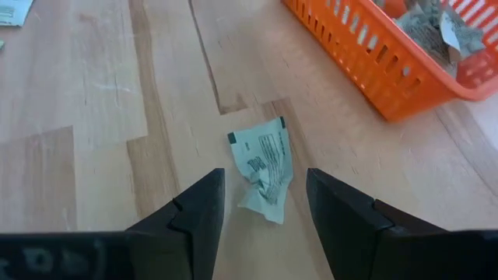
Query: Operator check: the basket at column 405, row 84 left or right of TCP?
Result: right
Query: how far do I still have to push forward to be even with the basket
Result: 2.2 cm
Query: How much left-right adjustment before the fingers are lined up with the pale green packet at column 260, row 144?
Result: 0.3 cm left
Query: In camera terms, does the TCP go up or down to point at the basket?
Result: up
